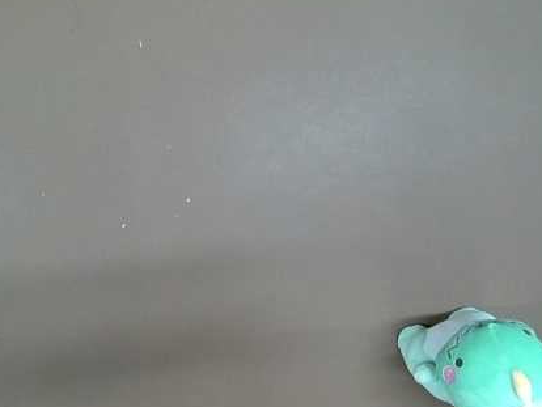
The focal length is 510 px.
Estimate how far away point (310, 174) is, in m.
0.580
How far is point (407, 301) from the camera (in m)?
0.603
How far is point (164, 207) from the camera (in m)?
0.583
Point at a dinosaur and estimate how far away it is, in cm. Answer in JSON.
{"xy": [487, 378], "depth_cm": 43.6}
